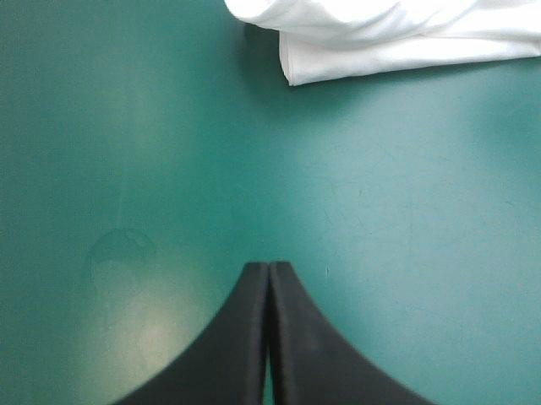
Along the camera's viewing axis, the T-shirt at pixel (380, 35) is 330 mm out.
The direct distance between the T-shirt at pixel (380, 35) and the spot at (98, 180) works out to 273 mm.
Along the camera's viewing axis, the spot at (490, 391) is 293 mm out.
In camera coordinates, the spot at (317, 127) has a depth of 363 mm.
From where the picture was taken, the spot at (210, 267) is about 347 mm away.
